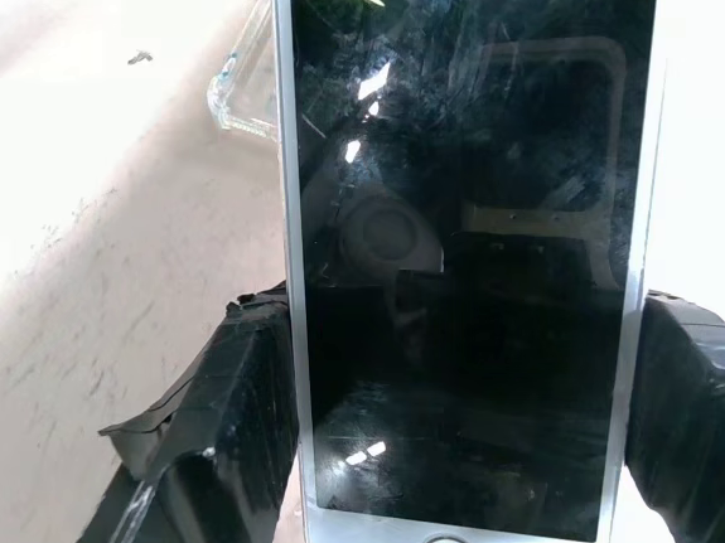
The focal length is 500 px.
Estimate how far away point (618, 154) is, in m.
0.066
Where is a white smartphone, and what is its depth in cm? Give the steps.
Location: (472, 101)
Edges: (288, 259), (643, 259)
Size in the image = 643 − 288 = 355 px
Actual size ≈ 5.2 cm
Distance from the camera = focal length × actual size / size in the image = 500 × 5.2 / 355 = 7.3 cm
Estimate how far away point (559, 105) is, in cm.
6.6
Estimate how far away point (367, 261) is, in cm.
7.5
